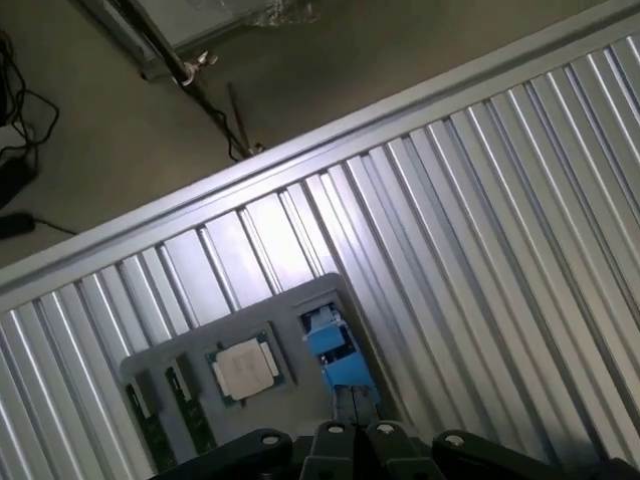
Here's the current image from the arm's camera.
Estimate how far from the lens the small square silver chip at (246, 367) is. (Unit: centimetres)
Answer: About 31.8 cm from the camera.
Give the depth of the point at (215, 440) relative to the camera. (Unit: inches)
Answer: Its depth is about 12.9 in.
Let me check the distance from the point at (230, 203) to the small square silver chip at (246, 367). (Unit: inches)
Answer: 5.5 in
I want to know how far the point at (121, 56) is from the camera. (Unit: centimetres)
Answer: About 123.5 cm from the camera.
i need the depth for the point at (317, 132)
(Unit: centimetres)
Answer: Its depth is about 35.2 cm.
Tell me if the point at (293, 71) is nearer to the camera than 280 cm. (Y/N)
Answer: Y
